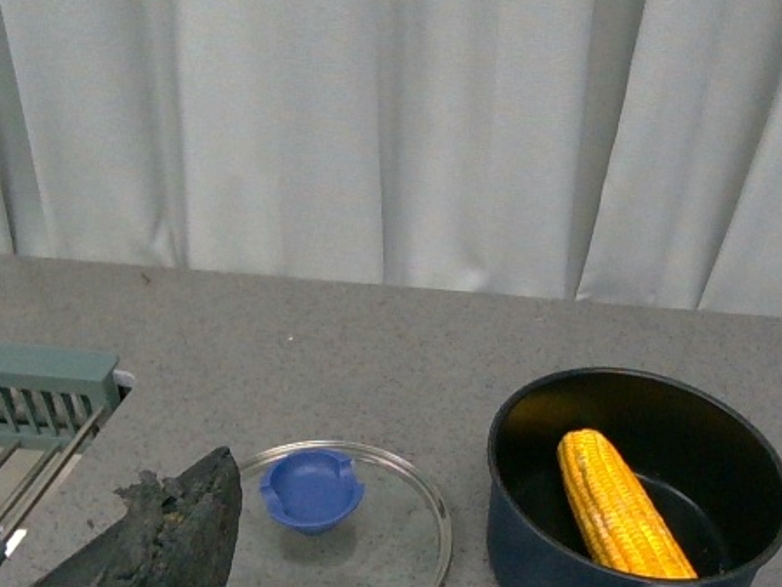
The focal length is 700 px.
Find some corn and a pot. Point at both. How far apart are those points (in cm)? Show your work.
Corn: pixel (626, 535), depth ≈ 38.3 cm
Pot: pixel (714, 479), depth ≈ 45.2 cm
Gap across the image ≈ 7.6 cm
Depth gap = 45.2 - 38.3 = 6.9 cm
Straight-line distance = √(gap across the image² + depth gap²) = √(7.6² + 6.9²) = 10.3 cm
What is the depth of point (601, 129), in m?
0.624
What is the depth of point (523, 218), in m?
0.662
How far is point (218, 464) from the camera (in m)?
0.091
